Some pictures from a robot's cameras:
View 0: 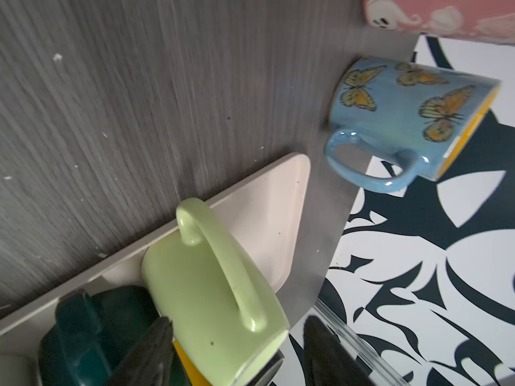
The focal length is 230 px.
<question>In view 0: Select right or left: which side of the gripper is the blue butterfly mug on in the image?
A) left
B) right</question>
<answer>B</answer>
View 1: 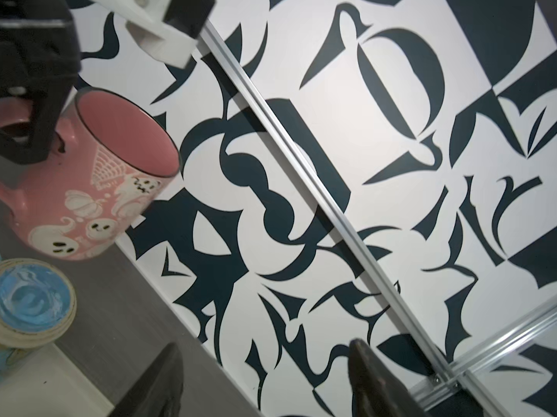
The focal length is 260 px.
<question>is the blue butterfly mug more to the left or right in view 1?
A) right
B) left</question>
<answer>B</answer>
